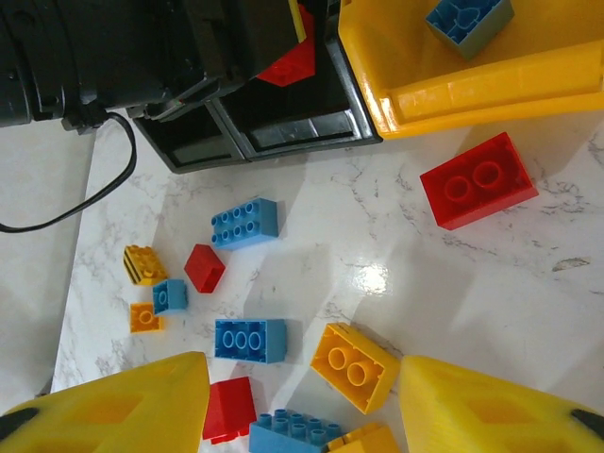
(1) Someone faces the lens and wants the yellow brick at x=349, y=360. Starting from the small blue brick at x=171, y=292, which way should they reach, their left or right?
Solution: Left.
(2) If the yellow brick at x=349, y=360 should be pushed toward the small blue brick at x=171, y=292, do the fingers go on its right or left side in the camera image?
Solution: Right.
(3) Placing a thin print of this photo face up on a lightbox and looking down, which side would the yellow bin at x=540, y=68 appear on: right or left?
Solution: Right.
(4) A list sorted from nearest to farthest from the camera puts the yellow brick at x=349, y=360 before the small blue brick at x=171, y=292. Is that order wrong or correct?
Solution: Correct.
